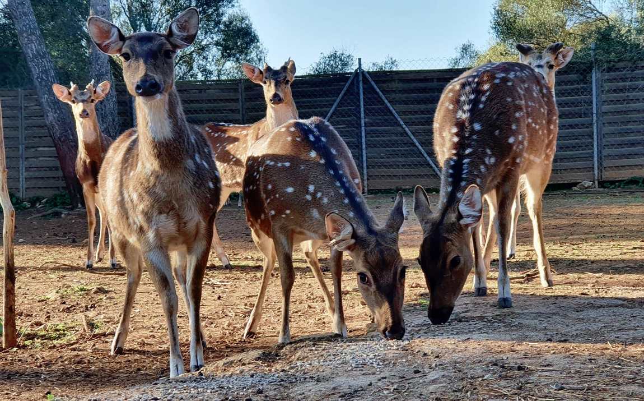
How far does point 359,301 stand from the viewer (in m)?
6.58

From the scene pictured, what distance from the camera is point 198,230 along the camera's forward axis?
480 cm

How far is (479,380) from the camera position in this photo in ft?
11.8

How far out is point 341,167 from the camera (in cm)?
538

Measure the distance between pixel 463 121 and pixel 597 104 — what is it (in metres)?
9.87

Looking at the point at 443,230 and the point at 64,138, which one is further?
the point at 64,138

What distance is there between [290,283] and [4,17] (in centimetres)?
2070

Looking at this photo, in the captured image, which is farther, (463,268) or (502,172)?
(502,172)

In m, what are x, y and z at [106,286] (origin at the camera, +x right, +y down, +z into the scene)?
(-2.50, 0.99, 7.91)

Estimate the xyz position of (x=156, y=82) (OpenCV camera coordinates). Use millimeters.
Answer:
(-1109, -788, 4574)

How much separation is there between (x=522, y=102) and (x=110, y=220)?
12.4ft

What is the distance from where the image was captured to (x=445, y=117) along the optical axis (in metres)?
6.21

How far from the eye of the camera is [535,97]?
6.70 meters

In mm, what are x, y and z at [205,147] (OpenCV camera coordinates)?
(-907, -411, 5328)

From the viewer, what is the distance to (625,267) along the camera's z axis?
733 centimetres

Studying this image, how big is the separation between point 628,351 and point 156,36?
371cm

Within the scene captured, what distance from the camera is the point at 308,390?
3770mm

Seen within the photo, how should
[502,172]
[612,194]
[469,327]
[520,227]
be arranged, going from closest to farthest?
1. [469,327]
2. [502,172]
3. [520,227]
4. [612,194]

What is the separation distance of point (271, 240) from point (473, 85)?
2324 millimetres

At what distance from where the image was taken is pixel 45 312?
663 centimetres

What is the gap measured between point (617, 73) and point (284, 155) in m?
11.4

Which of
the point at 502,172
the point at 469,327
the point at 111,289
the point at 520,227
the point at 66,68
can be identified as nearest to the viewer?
the point at 469,327

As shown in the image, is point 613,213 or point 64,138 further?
point 64,138
